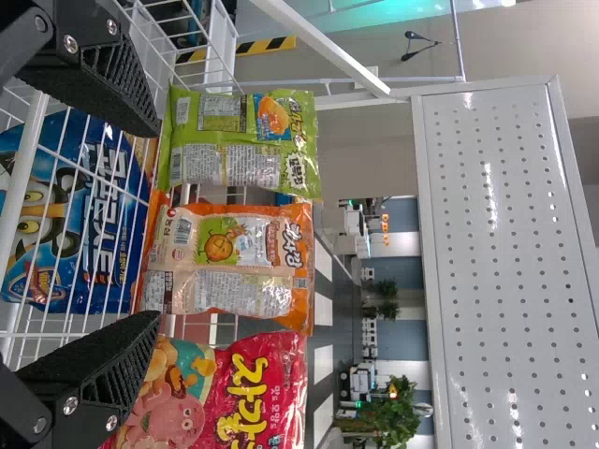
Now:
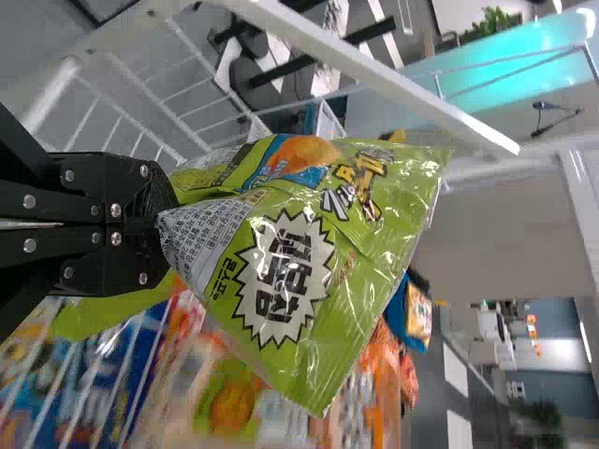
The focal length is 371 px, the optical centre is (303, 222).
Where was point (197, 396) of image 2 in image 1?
[193, 241]
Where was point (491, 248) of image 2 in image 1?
[362, 155]
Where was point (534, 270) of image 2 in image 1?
[391, 174]
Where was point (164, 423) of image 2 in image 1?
[174, 258]
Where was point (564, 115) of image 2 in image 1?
[427, 45]
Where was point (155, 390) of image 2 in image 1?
[163, 240]
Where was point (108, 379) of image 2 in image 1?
[110, 241]
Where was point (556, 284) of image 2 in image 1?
[405, 185]
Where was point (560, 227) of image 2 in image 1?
[412, 140]
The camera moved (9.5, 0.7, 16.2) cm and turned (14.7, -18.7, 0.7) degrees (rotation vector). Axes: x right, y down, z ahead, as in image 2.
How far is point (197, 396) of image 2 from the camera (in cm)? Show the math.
Same point in image 1: (193, 241)
Lens distortion: small
Corrected for the turn = (193, 241) rotated by (-14.7, 18.7, -0.7) degrees = (316, 338)
Disparity in x = 316 − 197 = 119 px
Pixels from centre = 316 − 303 = 13 px
Depth = (focal length × move right − pixels from centre × move ahead) / disparity = (371 × 9.5 − 13 × 16.2) / 119 = (3524.5 − 210.6) / 119 = 3313.9 / 119 = 27.8 cm
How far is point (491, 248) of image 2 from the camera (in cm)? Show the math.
Same point in image 1: (362, 155)
Lens distortion: small
Corrected for the turn = (362, 155) rotated by (-14.7, 18.7, -0.7) degrees = (496, 248)
Disparity in x = 496 − 491 = 5 px, too small to triangulate
Depth ≈ 155.2 cm
